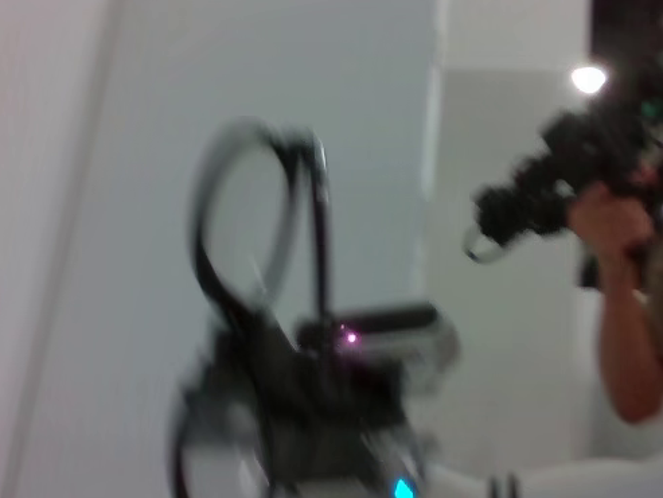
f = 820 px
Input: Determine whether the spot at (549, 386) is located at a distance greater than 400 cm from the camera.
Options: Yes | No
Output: No
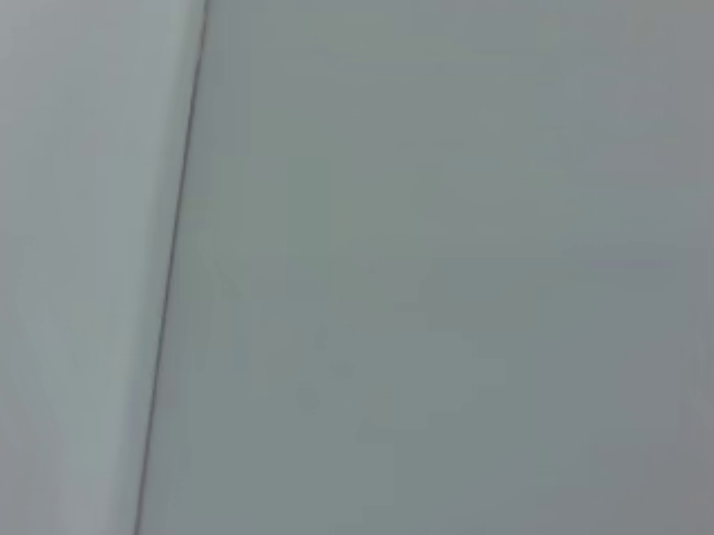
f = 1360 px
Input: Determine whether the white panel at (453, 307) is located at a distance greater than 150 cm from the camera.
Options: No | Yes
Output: No
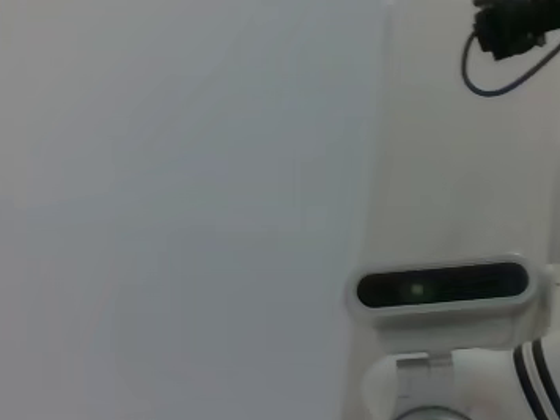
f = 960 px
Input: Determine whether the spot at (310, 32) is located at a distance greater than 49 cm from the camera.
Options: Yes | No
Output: Yes
